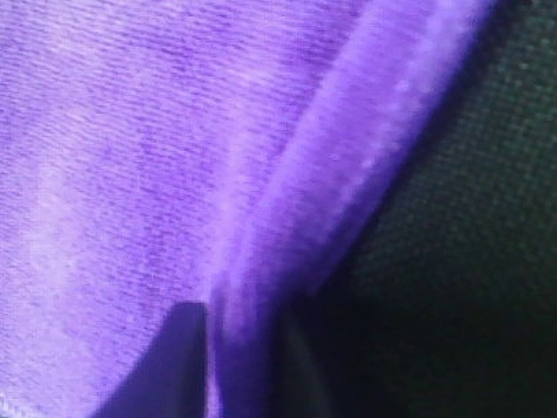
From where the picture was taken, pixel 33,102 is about 12 cm away.
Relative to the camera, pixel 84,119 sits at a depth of 12 cm.
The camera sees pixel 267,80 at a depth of 11 cm.
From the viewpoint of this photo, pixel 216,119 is 11 cm away.
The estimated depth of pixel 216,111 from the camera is 11 cm.
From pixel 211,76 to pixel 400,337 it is 5 cm.
